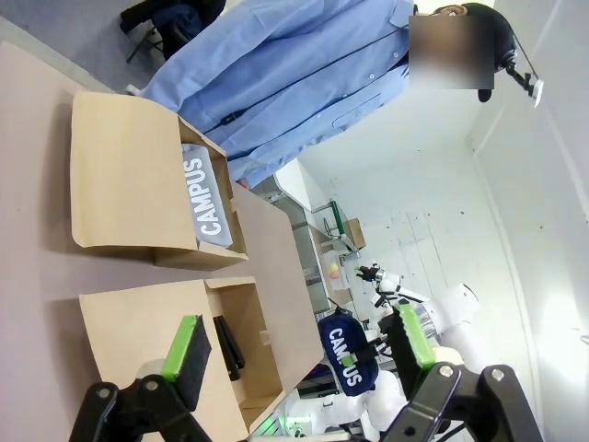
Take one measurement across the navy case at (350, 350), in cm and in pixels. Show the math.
Actual span ≈ 9.9 cm
Edge pixels: (329, 360), (367, 343)
Apparent span = √((367 − 329)² + (360 − 343)²) = 42 px
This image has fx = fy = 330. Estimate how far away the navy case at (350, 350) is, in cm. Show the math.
Depth = focal length × actual span ÷ apparent span = 330 × 9.9 ÷ 42 = 77.8 cm
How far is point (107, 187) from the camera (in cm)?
35.0
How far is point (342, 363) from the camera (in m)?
0.74
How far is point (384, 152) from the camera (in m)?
3.45
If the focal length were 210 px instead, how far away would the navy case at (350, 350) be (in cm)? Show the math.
Depth = focal length × actual span ÷ apparent span = 210 × 9.9 ÷ 42 = 49.5 cm
